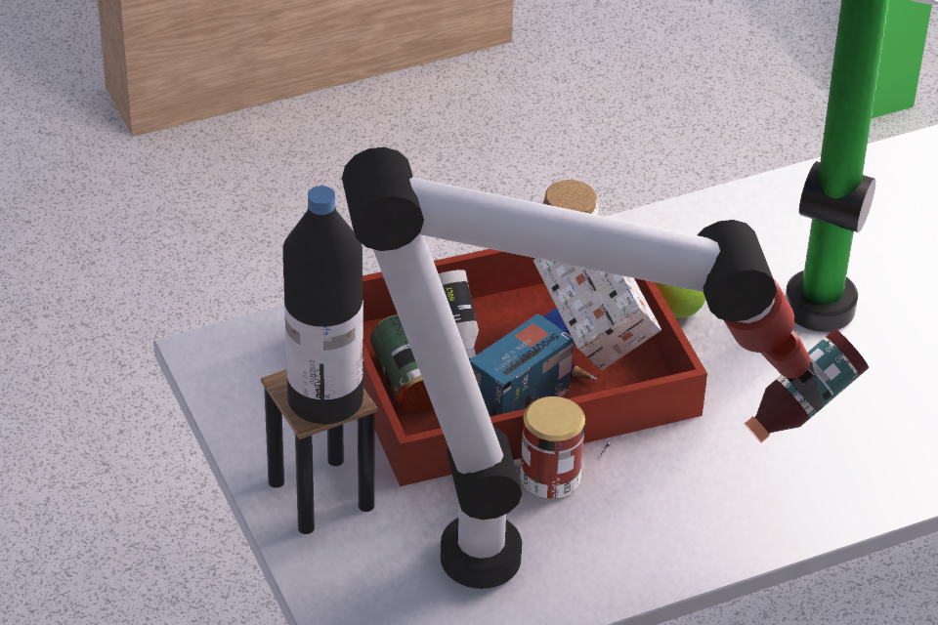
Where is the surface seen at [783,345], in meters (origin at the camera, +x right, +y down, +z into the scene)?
(0.340, 0.035, 2.784)

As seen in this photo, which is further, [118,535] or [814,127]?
[814,127]

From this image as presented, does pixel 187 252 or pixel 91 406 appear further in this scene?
pixel 187 252

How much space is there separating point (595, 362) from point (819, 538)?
14.00 inches

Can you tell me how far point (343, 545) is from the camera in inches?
120.82

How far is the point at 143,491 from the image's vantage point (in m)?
4.226

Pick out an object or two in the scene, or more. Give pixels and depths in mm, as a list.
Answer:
- box [599, 311]: 3190 mm
- can [400, 365]: 3205 mm

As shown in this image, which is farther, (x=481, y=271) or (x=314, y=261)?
(x=481, y=271)

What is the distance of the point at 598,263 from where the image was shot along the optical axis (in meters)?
2.655

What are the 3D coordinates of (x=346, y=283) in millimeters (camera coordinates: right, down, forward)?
(-135, -32, 2835)

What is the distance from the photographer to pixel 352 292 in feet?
9.356

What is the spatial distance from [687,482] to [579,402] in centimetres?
16.5

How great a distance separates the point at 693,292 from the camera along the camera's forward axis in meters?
3.325

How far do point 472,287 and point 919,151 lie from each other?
71.1cm

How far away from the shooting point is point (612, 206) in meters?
4.777

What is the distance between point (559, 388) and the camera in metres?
3.240

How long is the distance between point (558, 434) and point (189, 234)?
1.768m

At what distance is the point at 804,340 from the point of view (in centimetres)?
334.6
